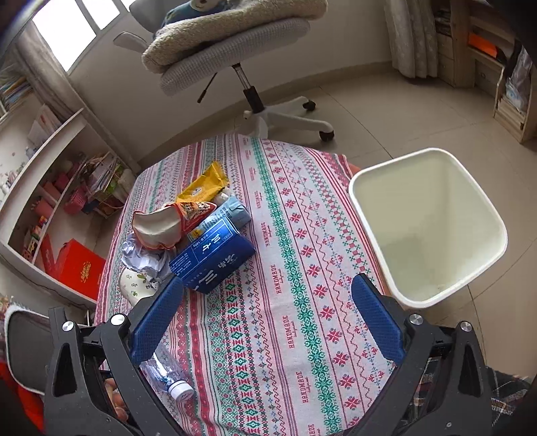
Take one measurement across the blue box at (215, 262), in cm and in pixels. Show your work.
True size ~ 6.9 cm
Edges: (196, 239), (228, 276)
Size in the image = sqrt((228 - 196)**2 + (276 - 239)**2) = 49 px
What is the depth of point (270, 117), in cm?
77.0
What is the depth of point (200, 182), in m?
0.380
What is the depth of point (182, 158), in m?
0.558
